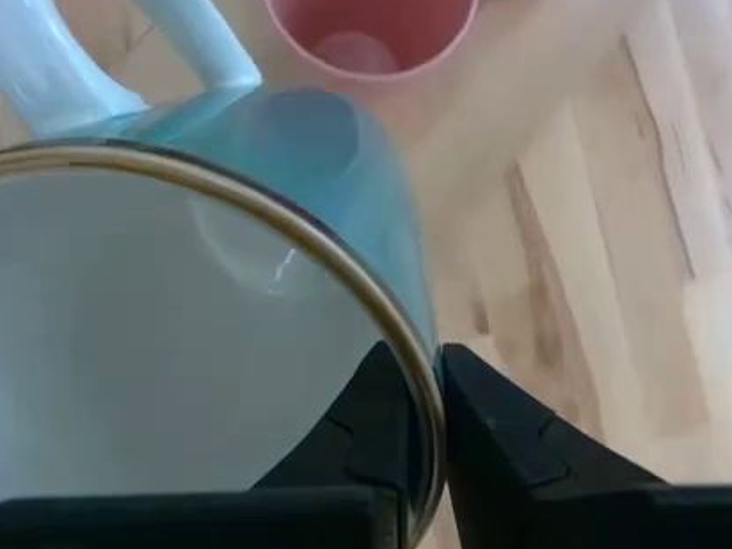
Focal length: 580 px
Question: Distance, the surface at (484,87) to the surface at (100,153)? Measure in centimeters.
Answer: 29.0 cm.

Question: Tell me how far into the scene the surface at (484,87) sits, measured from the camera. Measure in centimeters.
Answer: 33.1 cm.

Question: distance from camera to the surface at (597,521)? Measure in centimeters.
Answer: 4.7 cm.

